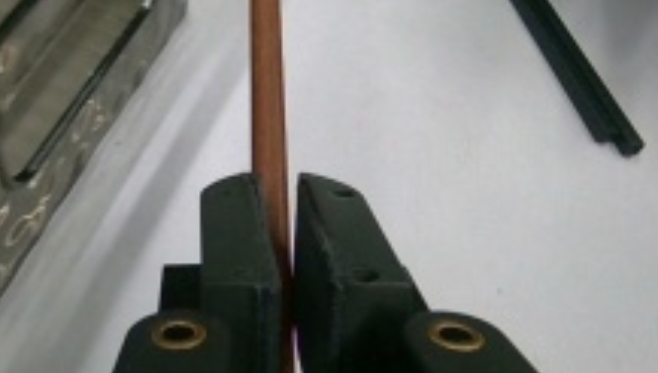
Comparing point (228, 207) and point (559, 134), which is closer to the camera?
point (228, 207)

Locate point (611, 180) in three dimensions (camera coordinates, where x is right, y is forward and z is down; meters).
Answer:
(0.095, 0.245, -0.002)

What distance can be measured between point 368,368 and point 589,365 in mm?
144

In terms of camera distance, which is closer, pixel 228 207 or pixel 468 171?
pixel 228 207

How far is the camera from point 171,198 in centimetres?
19.6

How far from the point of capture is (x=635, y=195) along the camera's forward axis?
0.800 ft

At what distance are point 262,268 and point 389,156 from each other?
151 millimetres

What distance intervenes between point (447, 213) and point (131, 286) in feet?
0.336

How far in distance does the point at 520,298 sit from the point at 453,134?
6.1 cm

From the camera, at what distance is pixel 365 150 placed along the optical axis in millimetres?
225

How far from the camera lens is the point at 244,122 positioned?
8.61 inches

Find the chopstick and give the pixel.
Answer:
(268, 83)

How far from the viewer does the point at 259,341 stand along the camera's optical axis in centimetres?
7.8

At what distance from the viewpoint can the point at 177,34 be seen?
233 mm

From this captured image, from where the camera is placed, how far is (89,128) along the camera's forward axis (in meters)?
0.182

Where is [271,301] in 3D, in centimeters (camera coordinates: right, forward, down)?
(-0.7, 7.7, 1.4)

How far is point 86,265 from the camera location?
0.581 feet

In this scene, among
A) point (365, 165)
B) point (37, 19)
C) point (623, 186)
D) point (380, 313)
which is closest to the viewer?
point (380, 313)
